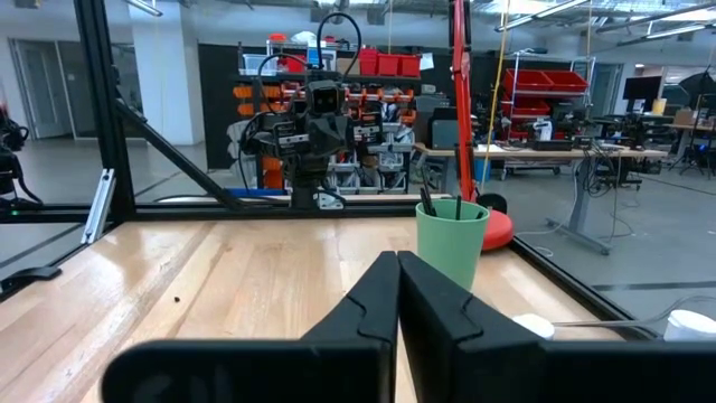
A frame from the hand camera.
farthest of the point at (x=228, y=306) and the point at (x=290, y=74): The point at (x=290, y=74).
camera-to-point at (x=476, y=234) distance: 40.6 centimeters.
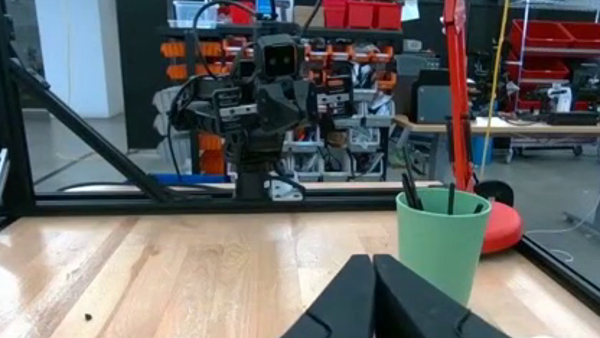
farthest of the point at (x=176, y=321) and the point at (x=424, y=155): The point at (x=424, y=155).
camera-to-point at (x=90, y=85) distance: 499.7 centimeters.
